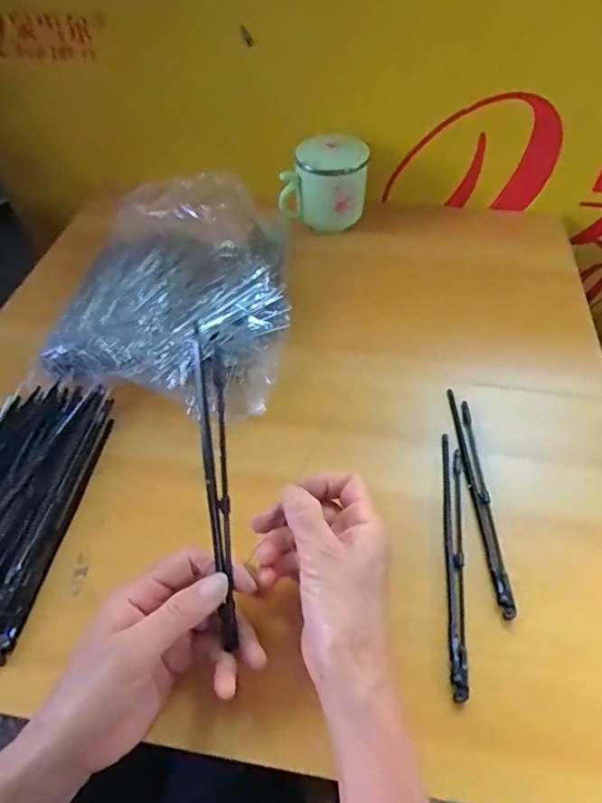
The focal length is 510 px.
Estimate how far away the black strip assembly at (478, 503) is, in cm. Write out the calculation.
Opposite edges: (450, 389), (505, 621)
Physical size ≈ 17.9 cm
Size in pixels = √((505 - 450)² + (621 - 389)²) = 238 px
Distance from the camera = focal length · physical size / size in pixels = 510 · 17.9 / 238 = 38.4 cm
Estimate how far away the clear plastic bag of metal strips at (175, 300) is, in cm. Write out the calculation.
Opposite edges: (55, 324), (289, 324)
Physical size ≈ 23.2 cm
Size in pixels = 289 - 55 = 234 px
Distance from the camera = focal length · physical size / size in pixels = 510 · 23.2 / 234 = 50.6 cm
